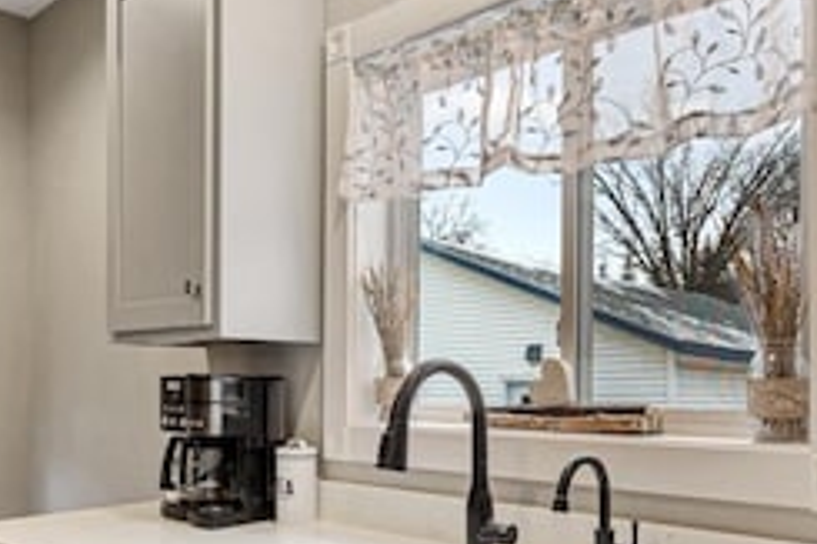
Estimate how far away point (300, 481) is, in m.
2.094
